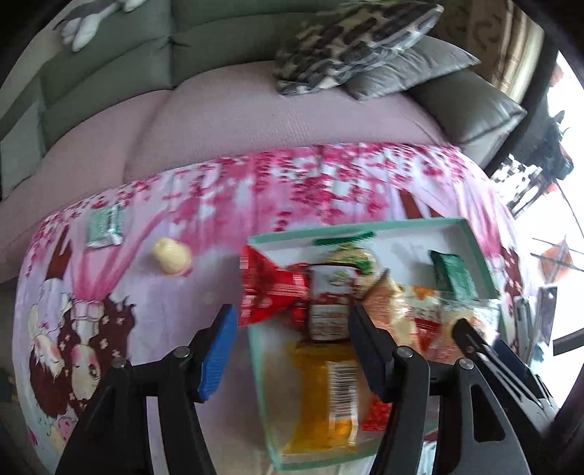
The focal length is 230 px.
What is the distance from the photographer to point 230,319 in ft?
0.355

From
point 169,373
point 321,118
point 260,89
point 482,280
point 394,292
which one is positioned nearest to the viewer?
point 169,373

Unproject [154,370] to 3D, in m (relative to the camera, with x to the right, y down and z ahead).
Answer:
(-0.052, 0.046, 0.065)

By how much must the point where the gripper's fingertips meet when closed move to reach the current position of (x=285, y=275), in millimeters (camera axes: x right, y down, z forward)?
(-4, -15, 51)

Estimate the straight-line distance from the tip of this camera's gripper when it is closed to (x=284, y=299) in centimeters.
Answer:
4.7

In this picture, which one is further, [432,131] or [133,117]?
[133,117]

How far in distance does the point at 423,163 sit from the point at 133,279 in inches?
19.13

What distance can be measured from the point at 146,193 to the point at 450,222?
0.452m

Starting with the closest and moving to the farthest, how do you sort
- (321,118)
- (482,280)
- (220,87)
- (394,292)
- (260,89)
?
(394,292)
(482,280)
(321,118)
(260,89)
(220,87)

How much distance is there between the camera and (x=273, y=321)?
21.5 centimetres

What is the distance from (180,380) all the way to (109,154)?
591 millimetres

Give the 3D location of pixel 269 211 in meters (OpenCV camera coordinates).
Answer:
(-0.027, -0.050, 0.275)

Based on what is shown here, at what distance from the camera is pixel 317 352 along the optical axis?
0.571ft

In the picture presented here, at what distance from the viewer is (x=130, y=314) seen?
212mm

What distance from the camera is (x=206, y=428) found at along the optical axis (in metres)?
0.162

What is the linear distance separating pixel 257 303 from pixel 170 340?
12.1 cm

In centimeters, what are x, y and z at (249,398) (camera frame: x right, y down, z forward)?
(-4.1, 14.2, 18.1)

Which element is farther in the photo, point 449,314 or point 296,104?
point 296,104

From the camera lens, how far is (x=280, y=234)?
230 mm

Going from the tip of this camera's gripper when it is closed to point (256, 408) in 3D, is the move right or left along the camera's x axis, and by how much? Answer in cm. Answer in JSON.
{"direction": "left", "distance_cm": 3.4}

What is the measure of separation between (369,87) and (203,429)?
0.637m

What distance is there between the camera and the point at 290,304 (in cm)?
18.2

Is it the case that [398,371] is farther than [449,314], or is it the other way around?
[449,314]

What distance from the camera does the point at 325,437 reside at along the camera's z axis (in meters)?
0.132

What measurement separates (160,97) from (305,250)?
2.614 ft

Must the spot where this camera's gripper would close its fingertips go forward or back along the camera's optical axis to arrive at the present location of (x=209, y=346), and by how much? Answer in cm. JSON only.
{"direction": "back", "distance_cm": 4.8}

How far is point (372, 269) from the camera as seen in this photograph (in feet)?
0.709
